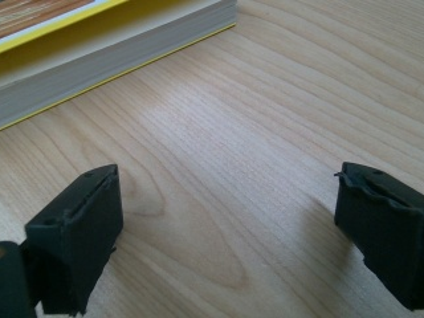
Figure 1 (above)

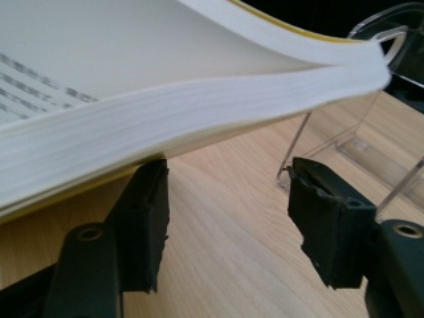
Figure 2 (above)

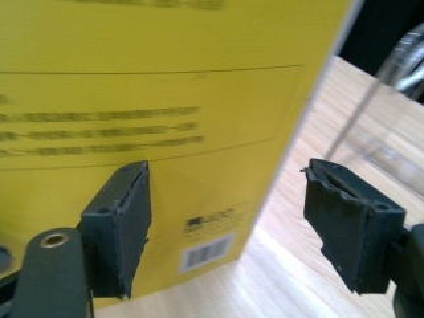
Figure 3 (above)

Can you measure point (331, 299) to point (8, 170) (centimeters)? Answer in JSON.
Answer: {"result_cm": 20.4}
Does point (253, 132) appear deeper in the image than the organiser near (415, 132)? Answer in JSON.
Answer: {"result": false}
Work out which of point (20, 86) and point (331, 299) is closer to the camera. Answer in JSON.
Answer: {"result": "point (20, 86)"}
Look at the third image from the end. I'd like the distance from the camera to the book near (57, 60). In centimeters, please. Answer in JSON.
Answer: {"result_cm": 11.6}
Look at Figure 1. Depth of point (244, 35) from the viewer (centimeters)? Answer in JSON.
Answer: {"result_cm": 15.3}
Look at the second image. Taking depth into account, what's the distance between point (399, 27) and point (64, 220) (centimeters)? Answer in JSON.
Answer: {"result_cm": 29.3}
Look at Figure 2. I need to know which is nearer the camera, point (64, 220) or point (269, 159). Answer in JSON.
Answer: {"result": "point (64, 220)"}
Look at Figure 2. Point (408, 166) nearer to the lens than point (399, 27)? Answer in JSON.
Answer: {"result": false}
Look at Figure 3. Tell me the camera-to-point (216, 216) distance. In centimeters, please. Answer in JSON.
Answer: {"result_cm": 15.9}
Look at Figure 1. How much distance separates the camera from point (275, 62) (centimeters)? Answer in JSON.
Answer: {"result_cm": 14.4}
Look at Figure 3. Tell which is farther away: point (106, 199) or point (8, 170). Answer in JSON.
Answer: {"result": "point (8, 170)"}
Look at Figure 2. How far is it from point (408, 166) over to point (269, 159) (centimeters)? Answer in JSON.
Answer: {"result_cm": 16.1}
